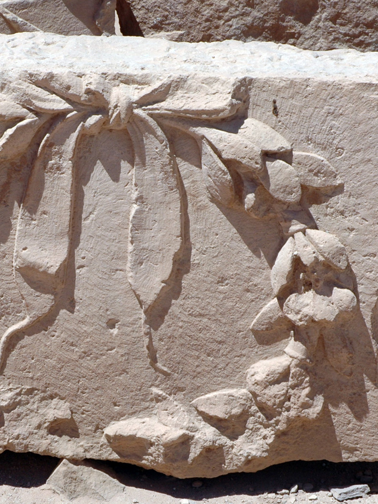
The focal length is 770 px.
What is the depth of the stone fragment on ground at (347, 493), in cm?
198.6
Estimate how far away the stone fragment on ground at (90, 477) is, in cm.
202.0
